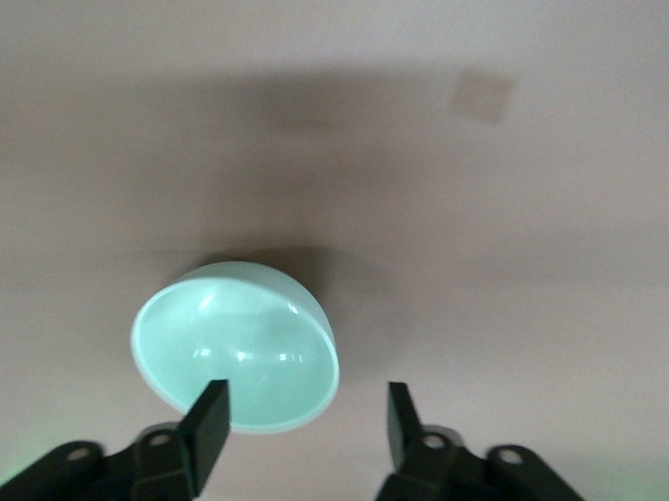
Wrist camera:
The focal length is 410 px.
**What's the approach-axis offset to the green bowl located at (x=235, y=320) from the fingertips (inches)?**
About 4.7 in.

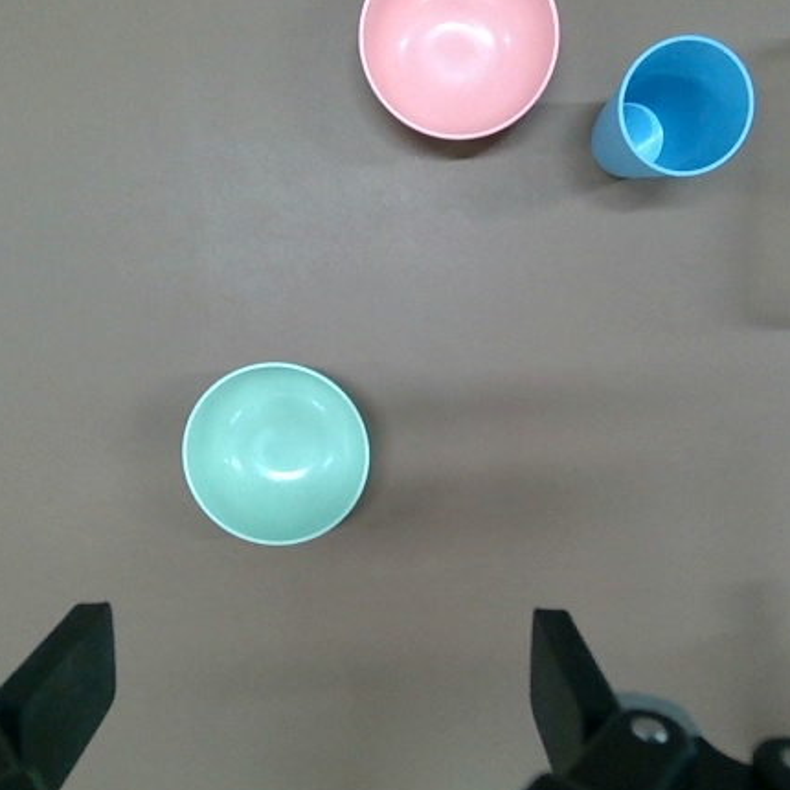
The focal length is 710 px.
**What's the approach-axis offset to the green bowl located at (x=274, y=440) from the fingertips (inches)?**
About 15.4 in.

